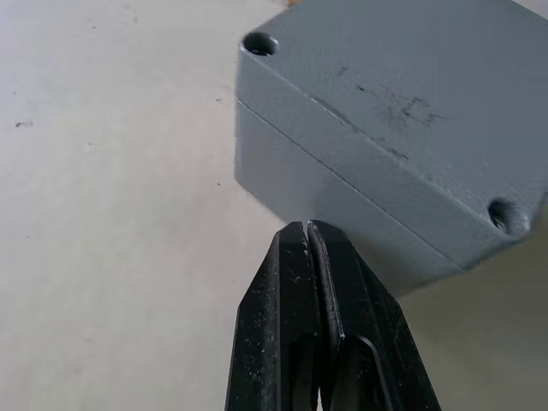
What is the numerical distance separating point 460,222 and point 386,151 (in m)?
0.019

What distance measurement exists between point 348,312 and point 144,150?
98mm

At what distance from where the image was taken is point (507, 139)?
0.071m

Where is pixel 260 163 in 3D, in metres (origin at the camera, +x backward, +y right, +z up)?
(-0.099, -0.004, 0.012)

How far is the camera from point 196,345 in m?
0.098

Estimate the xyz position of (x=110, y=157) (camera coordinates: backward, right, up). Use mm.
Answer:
(-122, -60, 17)

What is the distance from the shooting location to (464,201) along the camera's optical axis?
6.2 cm

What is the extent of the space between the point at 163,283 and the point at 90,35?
0.384 feet

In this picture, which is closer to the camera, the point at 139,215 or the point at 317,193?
the point at 317,193

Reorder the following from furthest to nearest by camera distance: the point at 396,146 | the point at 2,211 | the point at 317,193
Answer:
the point at 2,211
the point at 317,193
the point at 396,146

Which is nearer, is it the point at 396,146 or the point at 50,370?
the point at 396,146

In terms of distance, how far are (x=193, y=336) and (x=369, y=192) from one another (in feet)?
0.216

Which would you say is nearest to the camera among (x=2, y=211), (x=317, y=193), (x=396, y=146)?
(x=396, y=146)

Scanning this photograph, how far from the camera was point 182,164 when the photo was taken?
0.124m

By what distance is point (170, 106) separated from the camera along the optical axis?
0.135 meters

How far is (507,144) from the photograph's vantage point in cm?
7.0

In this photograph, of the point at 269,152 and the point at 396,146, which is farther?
the point at 269,152

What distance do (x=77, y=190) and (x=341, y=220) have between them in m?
0.090

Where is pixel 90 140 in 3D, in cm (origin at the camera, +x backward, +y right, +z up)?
(-12.4, -6.8, 2.4)

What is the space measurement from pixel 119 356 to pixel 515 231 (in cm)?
10.1

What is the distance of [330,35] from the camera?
0.079 metres

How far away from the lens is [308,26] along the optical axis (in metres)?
0.079

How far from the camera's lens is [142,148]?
0.125m
